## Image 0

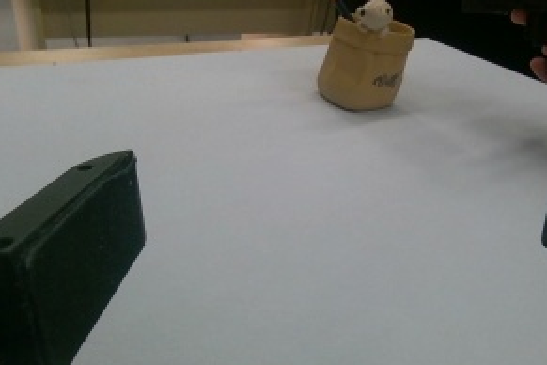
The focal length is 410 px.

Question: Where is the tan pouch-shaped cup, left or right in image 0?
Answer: Right

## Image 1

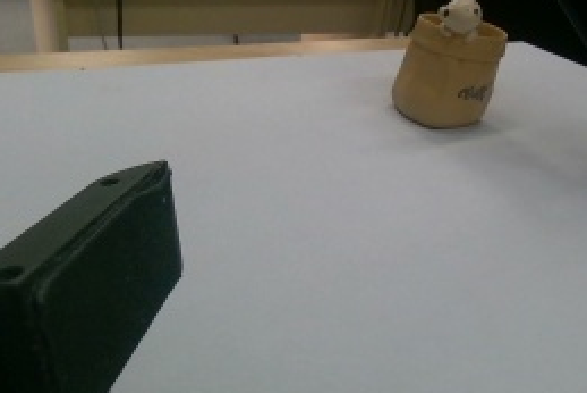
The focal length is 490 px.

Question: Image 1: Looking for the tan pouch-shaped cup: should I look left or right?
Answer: Right

